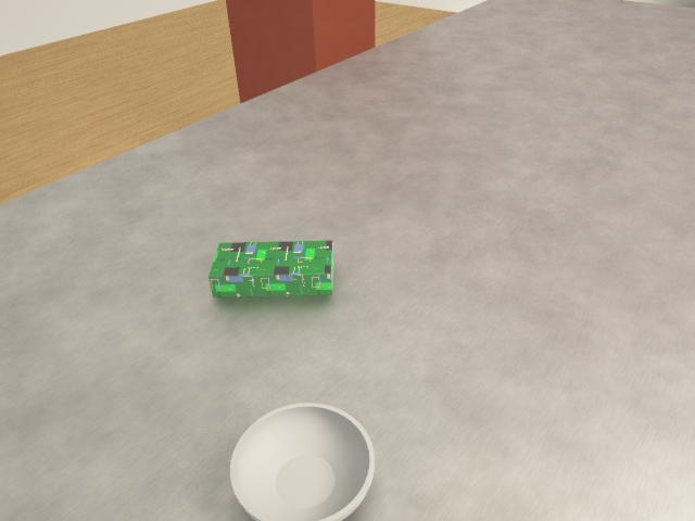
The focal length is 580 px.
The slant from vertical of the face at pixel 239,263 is 90 degrees.
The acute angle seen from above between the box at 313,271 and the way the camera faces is 89 degrees.
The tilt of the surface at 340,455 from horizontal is 28 degrees.
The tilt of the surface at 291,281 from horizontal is 90 degrees.
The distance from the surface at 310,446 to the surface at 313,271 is 19 centimetres.
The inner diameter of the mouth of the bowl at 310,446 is 9 centimetres.
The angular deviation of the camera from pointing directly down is 54 degrees.
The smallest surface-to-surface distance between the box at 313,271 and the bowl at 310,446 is 16 centimetres.
